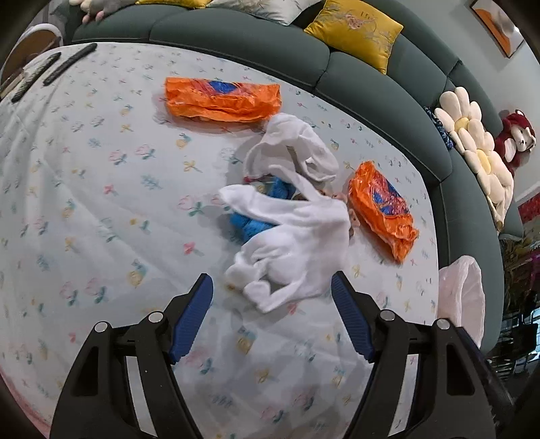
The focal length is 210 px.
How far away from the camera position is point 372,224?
0.692ft

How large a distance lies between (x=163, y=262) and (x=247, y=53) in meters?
0.698

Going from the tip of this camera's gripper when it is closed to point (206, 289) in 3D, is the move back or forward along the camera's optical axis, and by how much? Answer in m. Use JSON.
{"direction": "back", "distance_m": 0.028}

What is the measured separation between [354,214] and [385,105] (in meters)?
0.642

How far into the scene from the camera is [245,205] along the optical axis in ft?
0.509

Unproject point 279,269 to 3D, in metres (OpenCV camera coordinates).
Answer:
(0.006, 0.036, 0.149)

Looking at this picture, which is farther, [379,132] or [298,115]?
[379,132]

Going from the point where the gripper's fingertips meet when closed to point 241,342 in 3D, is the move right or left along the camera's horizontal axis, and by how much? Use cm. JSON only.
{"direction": "left", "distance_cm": 2.2}

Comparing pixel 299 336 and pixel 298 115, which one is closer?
pixel 299 336

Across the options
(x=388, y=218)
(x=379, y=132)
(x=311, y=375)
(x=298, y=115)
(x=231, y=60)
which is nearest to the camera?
(x=311, y=375)

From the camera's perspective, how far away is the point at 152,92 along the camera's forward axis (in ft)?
0.666

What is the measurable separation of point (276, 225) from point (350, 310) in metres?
0.089

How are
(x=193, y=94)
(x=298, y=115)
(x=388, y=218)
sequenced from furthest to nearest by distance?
(x=298, y=115), (x=388, y=218), (x=193, y=94)

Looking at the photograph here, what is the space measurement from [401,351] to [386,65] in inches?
44.75

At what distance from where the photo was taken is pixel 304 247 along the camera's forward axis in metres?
0.158

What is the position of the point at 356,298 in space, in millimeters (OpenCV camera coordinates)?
(40, 37, 86)

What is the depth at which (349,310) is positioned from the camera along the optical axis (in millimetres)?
86

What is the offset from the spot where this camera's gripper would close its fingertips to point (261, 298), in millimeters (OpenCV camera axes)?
(-6, 22, 13)

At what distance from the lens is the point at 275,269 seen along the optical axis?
0.148 m

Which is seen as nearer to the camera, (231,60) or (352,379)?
(352,379)

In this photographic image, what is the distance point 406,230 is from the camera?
0.665ft

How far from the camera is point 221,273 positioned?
155 millimetres

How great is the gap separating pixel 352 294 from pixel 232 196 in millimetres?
108

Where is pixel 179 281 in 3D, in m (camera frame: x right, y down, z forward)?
(-0.069, 0.047, 0.141)

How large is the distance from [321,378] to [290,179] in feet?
0.586

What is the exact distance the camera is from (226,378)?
0.398ft

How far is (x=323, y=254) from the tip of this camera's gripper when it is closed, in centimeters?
5.3
